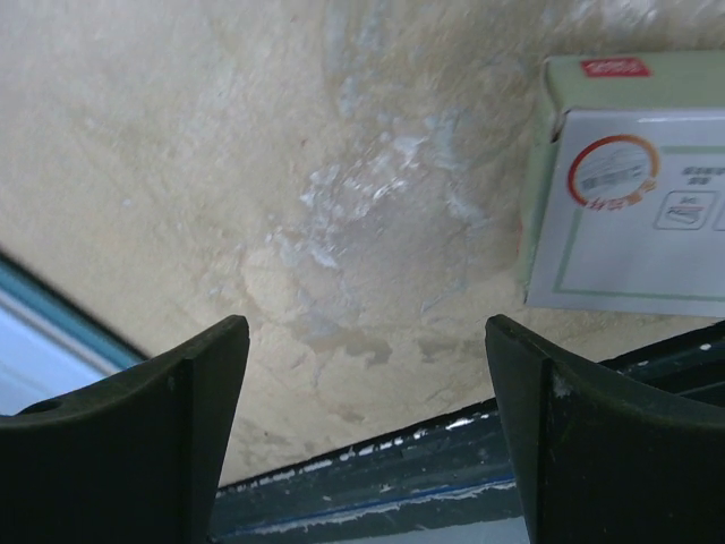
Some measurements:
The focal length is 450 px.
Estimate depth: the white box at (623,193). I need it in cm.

Its depth is about 9.1 centimeters.

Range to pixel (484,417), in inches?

Pixel (484,417) sits about 8.8 inches away.

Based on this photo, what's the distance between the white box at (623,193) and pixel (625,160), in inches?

roughly 0.3 inches

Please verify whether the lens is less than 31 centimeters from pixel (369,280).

yes

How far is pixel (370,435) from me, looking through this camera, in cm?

Depth: 26.1 centimeters.

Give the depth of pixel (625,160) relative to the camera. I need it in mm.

That's 87 millimeters.

